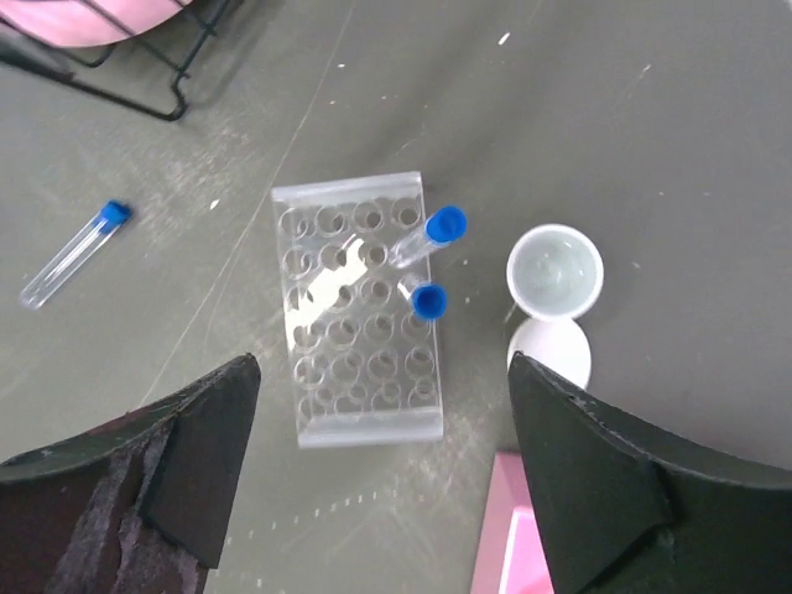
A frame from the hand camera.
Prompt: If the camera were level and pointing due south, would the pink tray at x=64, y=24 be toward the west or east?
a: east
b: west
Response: a

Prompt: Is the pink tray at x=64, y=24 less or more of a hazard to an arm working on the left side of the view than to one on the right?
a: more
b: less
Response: a

